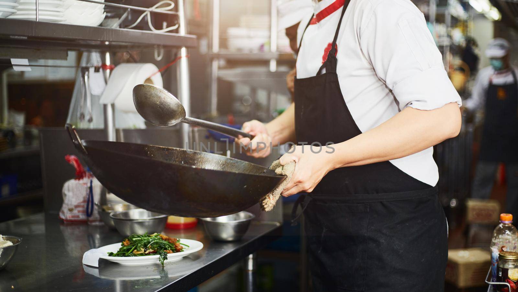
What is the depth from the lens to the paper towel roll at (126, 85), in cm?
161.8
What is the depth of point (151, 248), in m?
1.27
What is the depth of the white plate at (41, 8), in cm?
120.8
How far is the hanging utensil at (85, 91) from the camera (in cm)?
180.0
